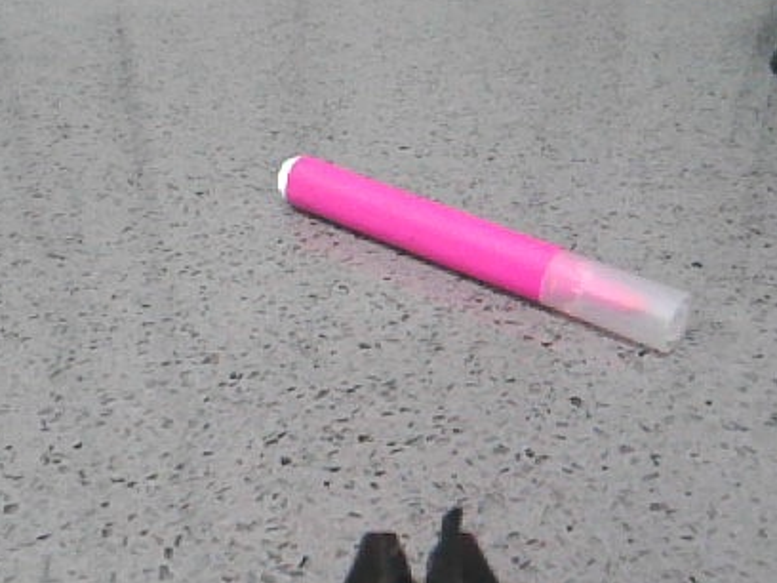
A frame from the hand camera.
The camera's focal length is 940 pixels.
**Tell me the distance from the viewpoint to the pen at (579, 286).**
The camera is 236 mm from the pen at (579, 286).

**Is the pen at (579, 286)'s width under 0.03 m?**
Yes.

